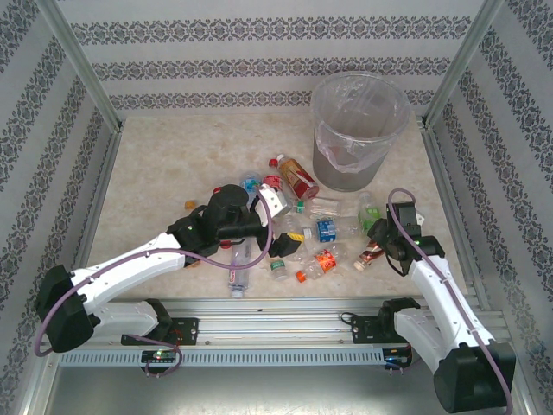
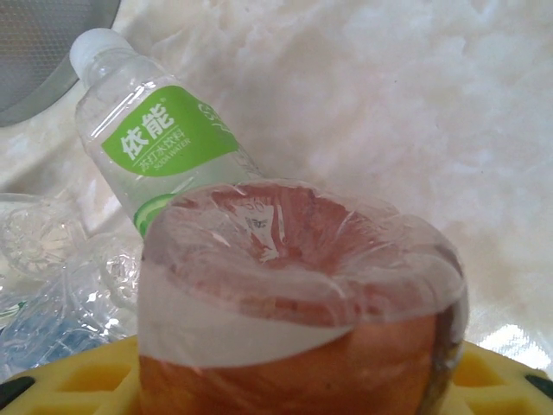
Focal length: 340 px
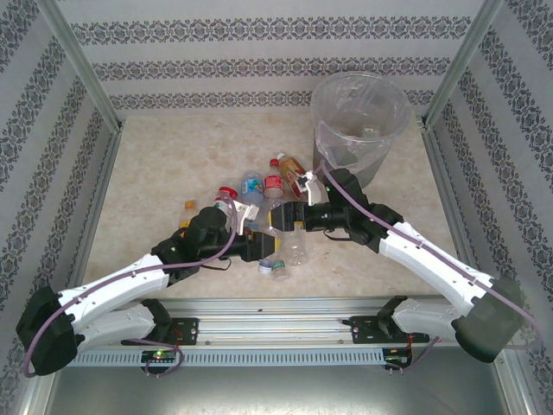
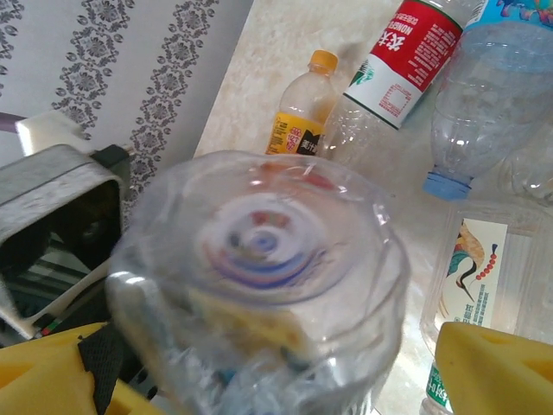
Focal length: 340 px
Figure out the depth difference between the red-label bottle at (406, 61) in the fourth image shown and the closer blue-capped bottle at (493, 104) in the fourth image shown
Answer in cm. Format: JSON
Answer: {"answer_cm": 4.4}
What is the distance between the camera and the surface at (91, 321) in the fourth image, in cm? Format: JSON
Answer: {"answer_cm": 13.8}
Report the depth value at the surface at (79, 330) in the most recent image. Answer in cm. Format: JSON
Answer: {"answer_cm": 8.5}
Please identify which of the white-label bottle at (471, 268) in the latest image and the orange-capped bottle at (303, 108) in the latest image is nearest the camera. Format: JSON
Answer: {"answer": "white-label bottle"}
